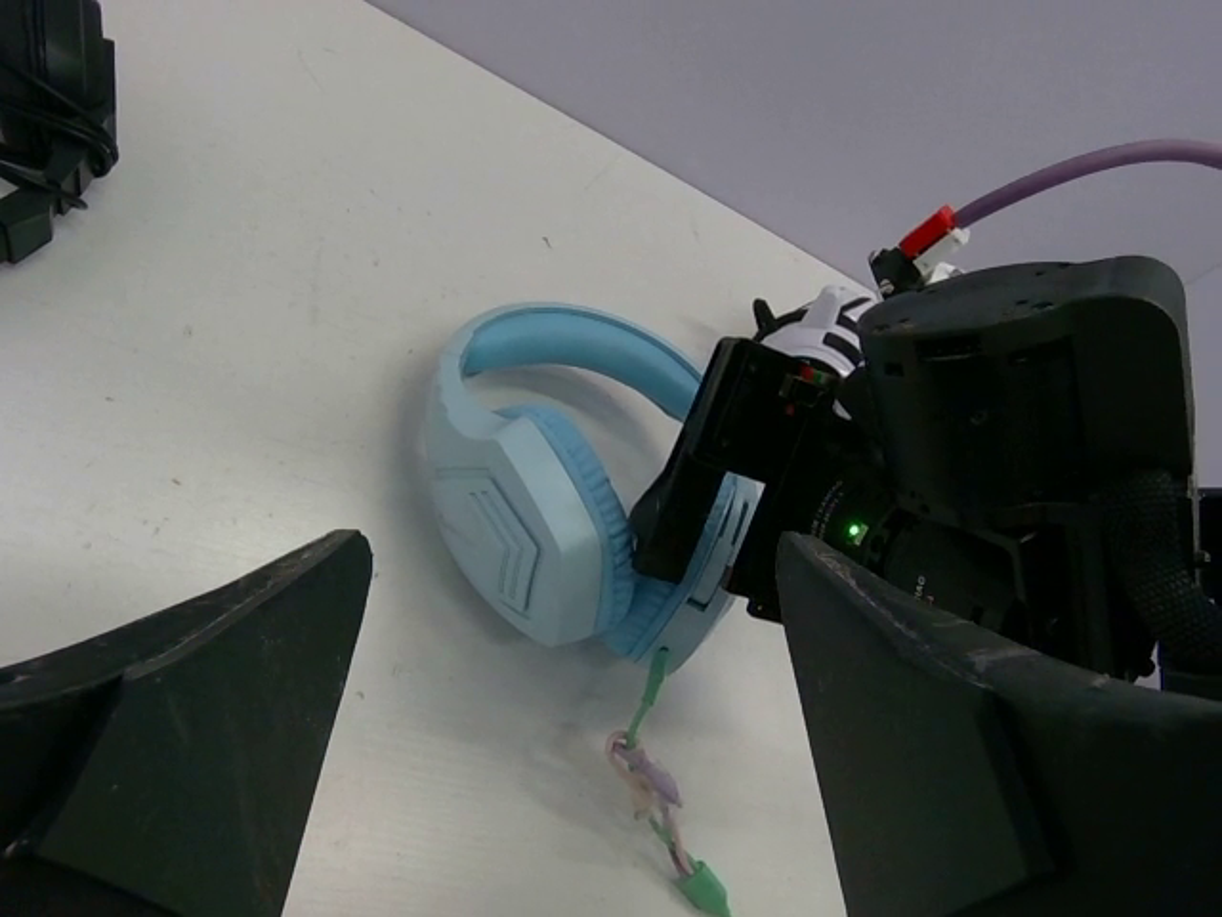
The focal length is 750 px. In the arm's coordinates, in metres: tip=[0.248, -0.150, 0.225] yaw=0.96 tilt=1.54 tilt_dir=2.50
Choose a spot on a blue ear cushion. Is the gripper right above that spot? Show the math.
Blue ear cushion: at (575, 449)
Where the gripper would land: (286, 777)
Error right in the picture ≈ 0.063 m
Error up in the picture ≈ 0.121 m
Picture right, in the arm's axes = (cos(yaw), sin(yaw)) = (cos(0.96), sin(0.96)) = (0.574, 0.819)
Picture up, in the arm's axes = (-sin(yaw), cos(yaw)) = (-0.819, 0.574)
Move = error right * picture right + error up * picture up = 0.063 * (0.574, 0.819) + 0.121 * (-0.819, 0.574) = (-0.063, 0.121) m
Target = tip + move = (0.248, -0.150) + (-0.063, 0.121) = (0.185, -0.029) m
Length of the move = sqrt((-0.063)^2 + 0.121^2) = 0.136 m
Lined up (within 0.02 m)? 0.136 >= 0.02, so no
